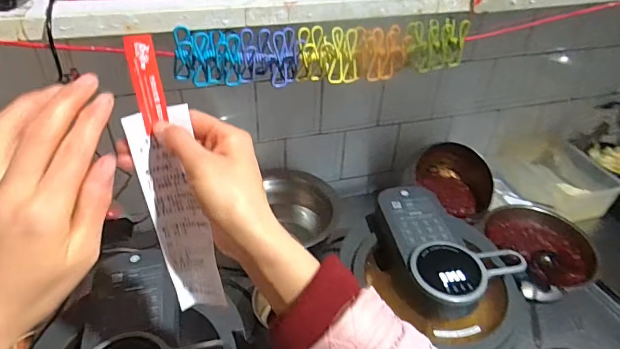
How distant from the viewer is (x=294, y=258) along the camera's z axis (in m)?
0.315

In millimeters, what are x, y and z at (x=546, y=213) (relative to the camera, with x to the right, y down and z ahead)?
(577, 94, 1004)

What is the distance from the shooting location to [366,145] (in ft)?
3.632

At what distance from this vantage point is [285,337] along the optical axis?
0.305 meters

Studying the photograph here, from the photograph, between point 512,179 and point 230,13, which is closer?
point 230,13

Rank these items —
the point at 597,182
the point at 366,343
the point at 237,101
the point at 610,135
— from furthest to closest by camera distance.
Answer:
the point at 610,135, the point at 597,182, the point at 237,101, the point at 366,343

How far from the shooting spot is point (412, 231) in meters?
0.740

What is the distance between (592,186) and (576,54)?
388 millimetres

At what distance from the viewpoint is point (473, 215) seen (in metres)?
1.006

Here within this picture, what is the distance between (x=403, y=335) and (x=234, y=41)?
0.984 ft

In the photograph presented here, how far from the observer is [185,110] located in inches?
13.25

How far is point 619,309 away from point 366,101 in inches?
28.59

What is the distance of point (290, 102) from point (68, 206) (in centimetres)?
72.1

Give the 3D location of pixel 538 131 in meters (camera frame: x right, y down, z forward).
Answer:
(0.715, -0.134, 1.289)

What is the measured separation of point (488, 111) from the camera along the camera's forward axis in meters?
1.172

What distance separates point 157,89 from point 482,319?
23.46 inches

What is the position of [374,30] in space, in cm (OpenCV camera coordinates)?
(6.7, -15.1, 43.4)

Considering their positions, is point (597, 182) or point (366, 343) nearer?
point (366, 343)

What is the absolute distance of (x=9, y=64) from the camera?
28.28 inches

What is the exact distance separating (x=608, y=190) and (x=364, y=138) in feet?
2.281

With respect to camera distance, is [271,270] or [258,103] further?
[258,103]

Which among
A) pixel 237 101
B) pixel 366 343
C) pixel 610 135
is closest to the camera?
pixel 366 343

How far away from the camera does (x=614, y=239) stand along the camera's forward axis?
1.143 metres
